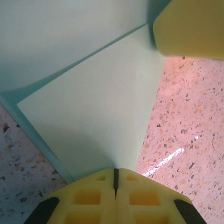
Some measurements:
What's the forward offset of the paper @ [91, 107] from the fingertips along the tool axis?
5 mm

up or down in the cam view to aim at the paper @ [91, 107]
A: down B: up
B

In order to align with the paper @ [91, 107], should the arm translate left or right?
A: right B: left
B

